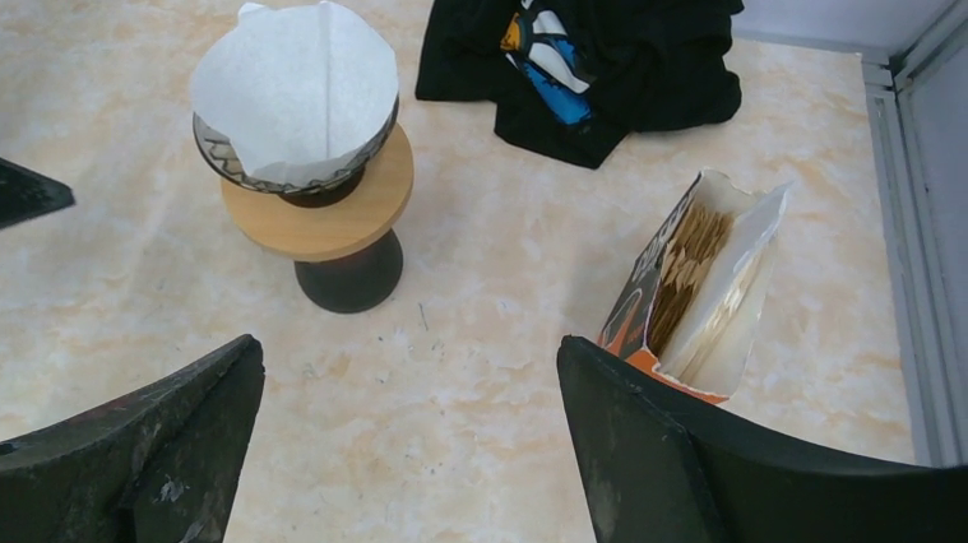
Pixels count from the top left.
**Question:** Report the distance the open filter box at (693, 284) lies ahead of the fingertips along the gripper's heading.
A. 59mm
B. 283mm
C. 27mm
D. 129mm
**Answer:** D. 129mm

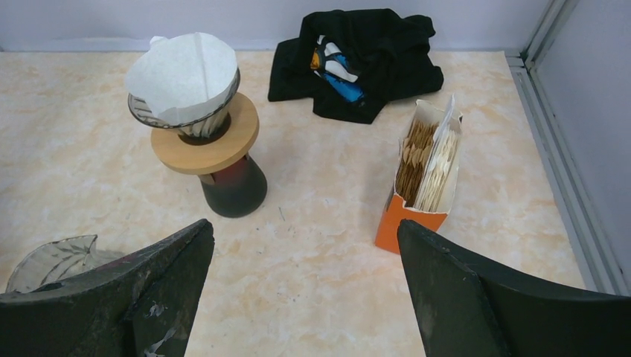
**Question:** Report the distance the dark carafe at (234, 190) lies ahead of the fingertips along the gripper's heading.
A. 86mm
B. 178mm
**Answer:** B. 178mm

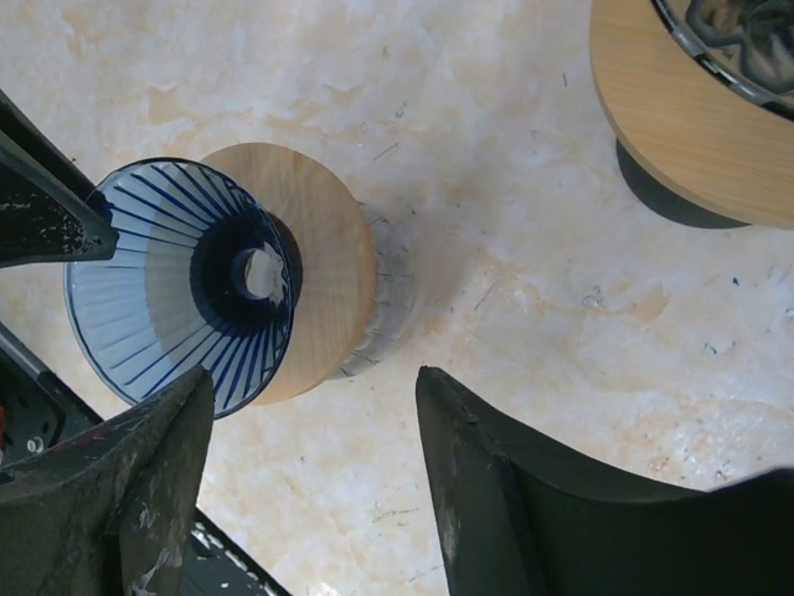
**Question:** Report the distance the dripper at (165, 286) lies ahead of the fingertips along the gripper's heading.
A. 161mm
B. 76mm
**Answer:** B. 76mm

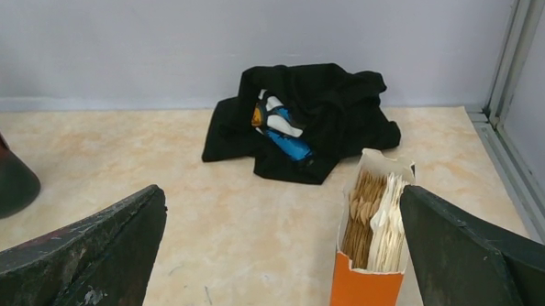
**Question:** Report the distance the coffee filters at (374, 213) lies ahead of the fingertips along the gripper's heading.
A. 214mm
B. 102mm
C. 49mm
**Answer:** B. 102mm

